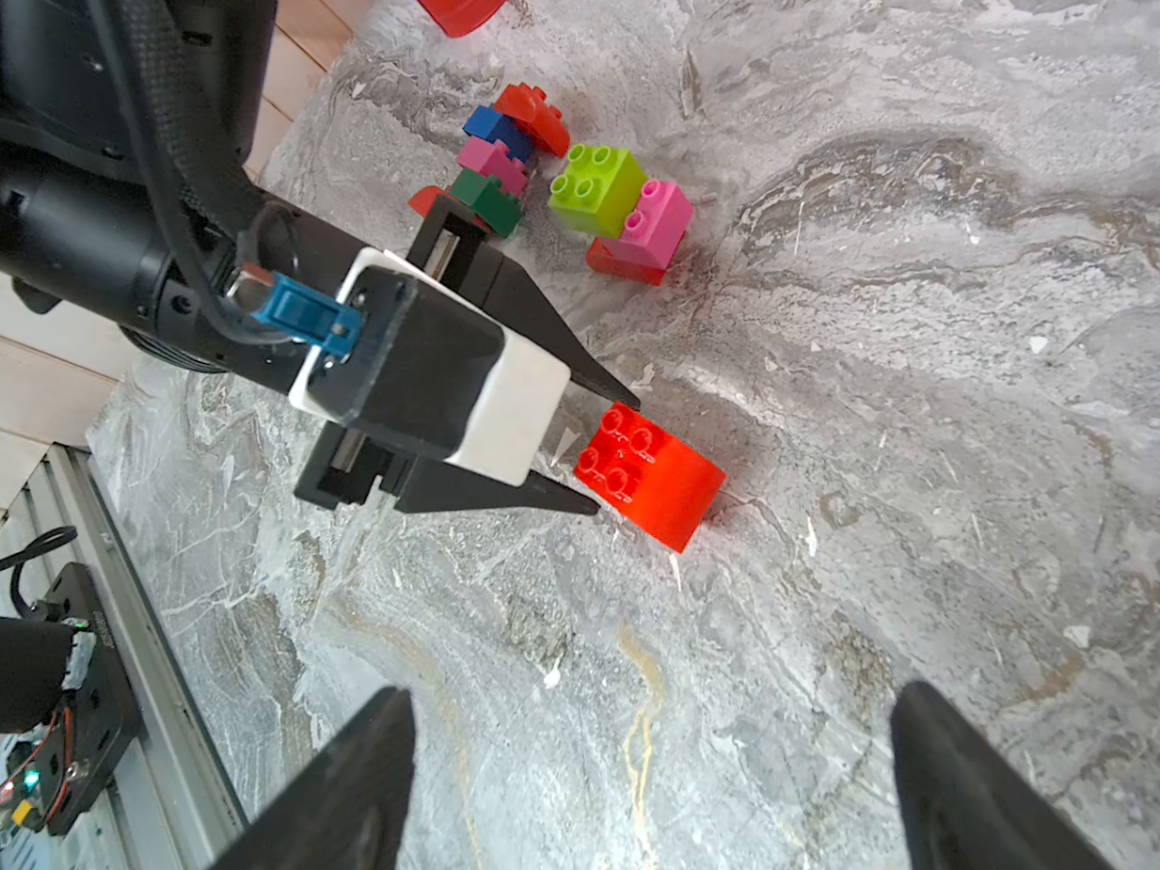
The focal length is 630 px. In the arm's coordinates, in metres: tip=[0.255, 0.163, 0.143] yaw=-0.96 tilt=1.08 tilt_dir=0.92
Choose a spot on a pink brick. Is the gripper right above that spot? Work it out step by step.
Pink brick: at (654, 222)
Where the gripper would land: (872, 744)
Gap right in the image ~ -0.055 m
Gap up in the image ~ 0.188 m
Image right, in the arm's axes = (cos(yaw), sin(yaw)) = (cos(-0.96), sin(-0.96)) = (0.574, -0.819)
Image up, in the arm's axes = (-sin(yaw), cos(yaw)) = (0.819, 0.574)
Move = gap right * image right + gap up * image up = -0.055 * (0.574, -0.819) + 0.188 * (0.819, 0.574) = (0.122, 0.153) m
New position = tip + move = (0.255, 0.163) + (0.122, 0.153) = (0.377, 0.316) m
Distance to move = sqrt(0.122**2 + 0.153**2) = 0.196 m
Lined up (within 0.02 m)? 0.196 >= 0.02, so no
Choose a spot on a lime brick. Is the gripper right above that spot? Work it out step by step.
Lime brick: at (597, 188)
Where the gripper would land: (872, 744)
Gap right in the image ~ -0.071 m
Gap up in the image ~ 0.195 m
Image right, in the arm's axes = (cos(yaw), sin(yaw)) = (cos(-0.96), sin(-0.96)) = (0.574, -0.819)
Image up, in the arm's axes = (-sin(yaw), cos(yaw)) = (0.819, 0.574)
Move = gap right * image right + gap up * image up = -0.071 * (0.574, -0.819) + 0.195 * (0.819, 0.574) = (0.119, 0.170) m
New position = tip + move = (0.255, 0.163) + (0.119, 0.170) = (0.374, 0.333) m
Distance to move = sqrt(0.119**2 + 0.170**2) = 0.208 m
Lined up (within 0.02 m)? 0.208 >= 0.02, so no
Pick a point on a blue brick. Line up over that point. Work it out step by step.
Blue brick: at (495, 129)
Where the gripper would land: (872, 744)
Gap right in the image ~ -0.175 m
Gap up in the image ~ 0.314 m
Image right, in the arm's axes = (cos(yaw), sin(yaw)) = (cos(-0.96), sin(-0.96)) = (0.574, -0.819)
Image up, in the arm's axes = (-sin(yaw), cos(yaw)) = (0.819, 0.574)
Move = gap right * image right + gap up * image up = -0.175 * (0.574, -0.819) + 0.314 * (0.819, 0.574) = (0.157, 0.324) m
New position = tip + move = (0.255, 0.163) + (0.157, 0.324) = (0.412, 0.487) m
Distance to move = sqrt(0.157**2 + 0.324**2) = 0.360 m
Already lined up (within 0.02 m)? 0.360 >= 0.02, so no
